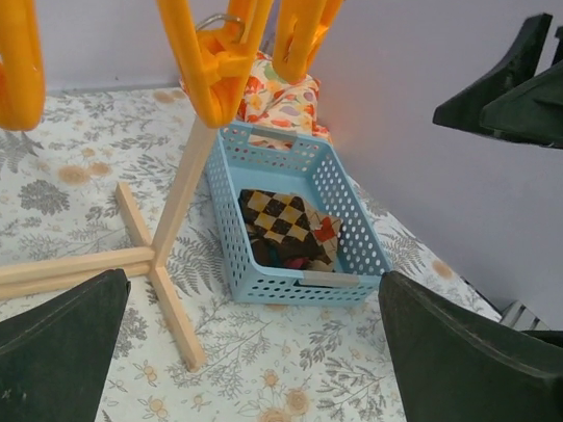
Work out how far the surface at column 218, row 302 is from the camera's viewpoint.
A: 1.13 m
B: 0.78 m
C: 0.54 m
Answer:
C
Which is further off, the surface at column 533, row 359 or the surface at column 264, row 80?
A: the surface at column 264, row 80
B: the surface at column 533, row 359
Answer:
A
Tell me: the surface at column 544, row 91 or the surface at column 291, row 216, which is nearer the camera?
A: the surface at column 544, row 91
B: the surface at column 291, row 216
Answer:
A
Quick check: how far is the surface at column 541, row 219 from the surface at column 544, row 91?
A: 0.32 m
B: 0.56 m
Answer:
B
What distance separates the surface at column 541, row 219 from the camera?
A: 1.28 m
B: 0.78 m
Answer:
B
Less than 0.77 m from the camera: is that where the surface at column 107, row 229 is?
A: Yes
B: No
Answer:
A
